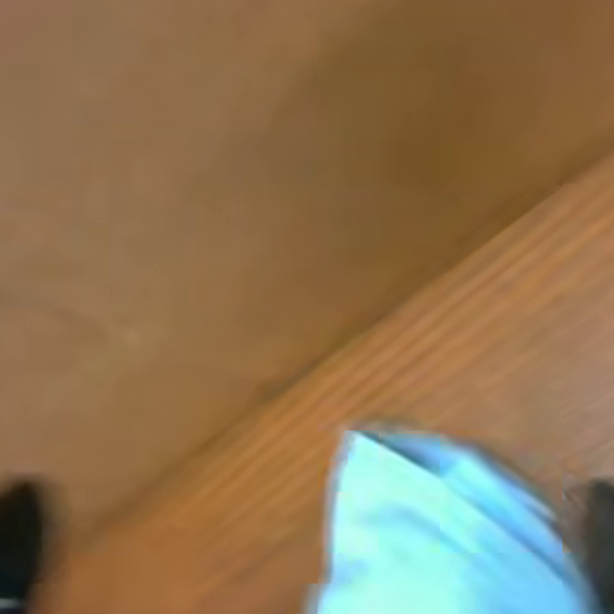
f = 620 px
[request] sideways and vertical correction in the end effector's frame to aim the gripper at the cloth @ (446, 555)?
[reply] Right 5.9 cm, down 15.4 cm.
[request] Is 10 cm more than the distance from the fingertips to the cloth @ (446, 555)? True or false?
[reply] False.
